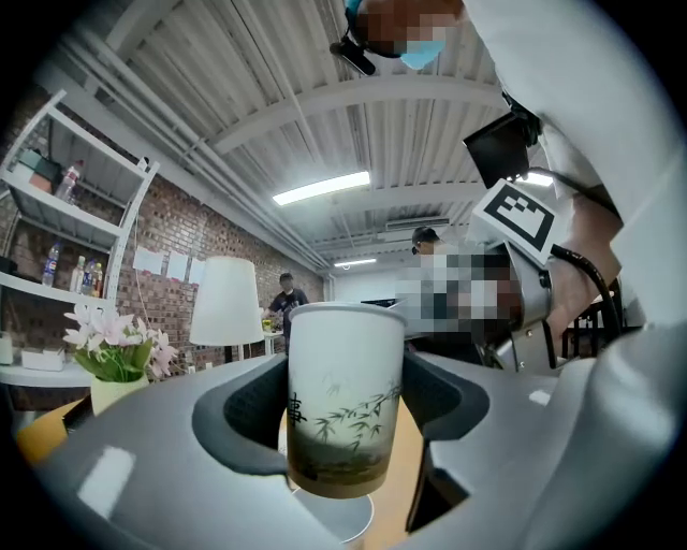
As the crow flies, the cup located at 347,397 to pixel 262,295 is 2.9 metres.
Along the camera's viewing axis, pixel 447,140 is 1.5 metres out.
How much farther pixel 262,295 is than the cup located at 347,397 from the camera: 2.6 metres.
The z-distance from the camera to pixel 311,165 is 2.0 metres.
